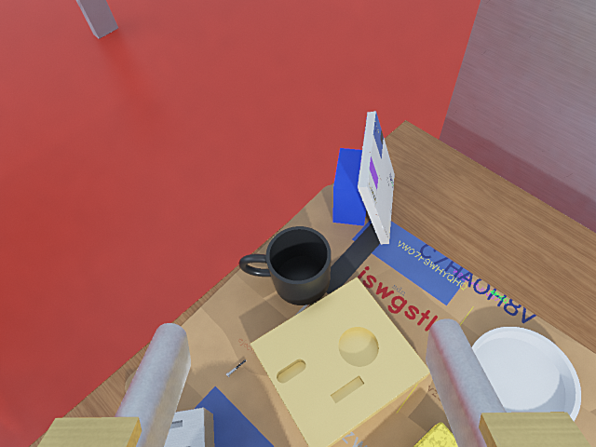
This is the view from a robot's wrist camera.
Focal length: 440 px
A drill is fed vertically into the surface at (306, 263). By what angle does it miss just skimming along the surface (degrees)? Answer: 90°
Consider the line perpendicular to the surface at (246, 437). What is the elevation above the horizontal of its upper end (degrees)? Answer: 90°
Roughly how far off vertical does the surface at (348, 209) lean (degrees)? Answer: 0°
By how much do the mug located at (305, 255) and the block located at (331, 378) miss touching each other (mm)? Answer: 10 mm
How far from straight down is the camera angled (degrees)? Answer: 32°
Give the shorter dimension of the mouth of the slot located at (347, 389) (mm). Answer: 10 mm
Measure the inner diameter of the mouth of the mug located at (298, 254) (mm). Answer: 65 mm
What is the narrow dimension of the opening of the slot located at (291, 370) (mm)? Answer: 13 mm
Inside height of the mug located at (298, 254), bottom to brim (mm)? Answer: 63 mm
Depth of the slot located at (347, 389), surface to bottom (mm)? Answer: 7 mm
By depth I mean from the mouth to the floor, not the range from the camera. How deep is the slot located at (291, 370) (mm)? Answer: 12 mm
